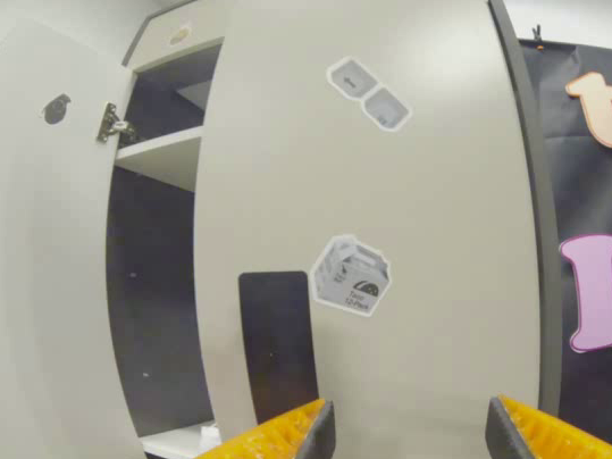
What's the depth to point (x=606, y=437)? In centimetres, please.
Somewhere near 51.7 cm.

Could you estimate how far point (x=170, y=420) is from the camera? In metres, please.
0.474 m from the camera.

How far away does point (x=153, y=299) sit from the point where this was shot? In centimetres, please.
Estimated at 52.0 cm.

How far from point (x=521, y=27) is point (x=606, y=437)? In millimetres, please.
I'd say 1388 mm.

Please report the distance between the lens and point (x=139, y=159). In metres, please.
0.466 m from the camera.

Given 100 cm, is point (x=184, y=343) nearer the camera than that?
Yes.

